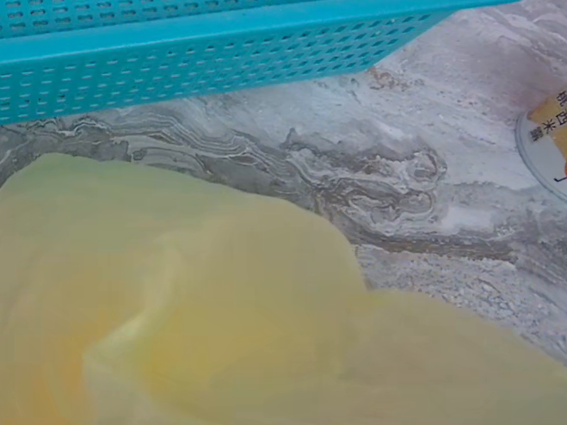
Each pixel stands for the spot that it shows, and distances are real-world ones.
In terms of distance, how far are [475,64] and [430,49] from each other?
0.106 feet

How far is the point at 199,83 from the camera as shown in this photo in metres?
0.34

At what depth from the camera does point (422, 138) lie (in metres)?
0.42

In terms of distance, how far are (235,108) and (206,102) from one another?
1.9 centimetres

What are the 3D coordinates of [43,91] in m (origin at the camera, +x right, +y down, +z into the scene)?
(-0.121, -0.058, 0.276)

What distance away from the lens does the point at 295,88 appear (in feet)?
1.32

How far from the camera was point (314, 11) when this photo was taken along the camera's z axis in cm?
28.3

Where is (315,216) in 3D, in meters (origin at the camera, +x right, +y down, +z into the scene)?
(0.014, 0.001, 0.356)

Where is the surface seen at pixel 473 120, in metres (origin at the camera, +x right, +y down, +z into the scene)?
(0.118, -0.060, 0.445)

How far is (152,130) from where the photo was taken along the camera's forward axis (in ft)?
1.14

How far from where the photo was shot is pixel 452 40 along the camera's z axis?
1.549 ft

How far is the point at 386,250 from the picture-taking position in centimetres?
37.7

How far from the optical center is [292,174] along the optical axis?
1.226ft

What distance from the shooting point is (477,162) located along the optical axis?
43.0 cm

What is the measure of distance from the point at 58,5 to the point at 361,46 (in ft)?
0.63

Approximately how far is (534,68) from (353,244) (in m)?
0.21
